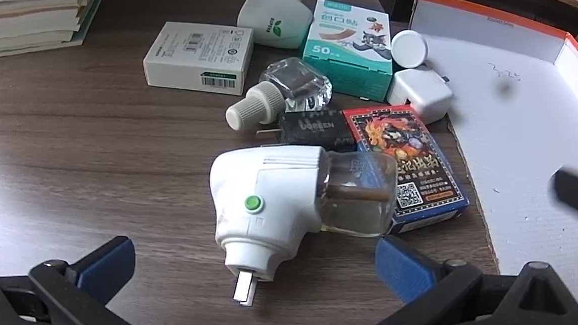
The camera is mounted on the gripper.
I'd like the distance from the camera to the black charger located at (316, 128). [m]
The depth is 0.232 m.
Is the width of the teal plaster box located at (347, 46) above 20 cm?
No.
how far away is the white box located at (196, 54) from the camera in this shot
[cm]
Somewhere near 26.9 cm.
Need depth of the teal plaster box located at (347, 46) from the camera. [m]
0.277 m, roughly.
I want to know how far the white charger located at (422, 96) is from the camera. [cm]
That's 25.1 cm.
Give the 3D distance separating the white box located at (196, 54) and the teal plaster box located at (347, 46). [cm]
About 11.6 cm apart.
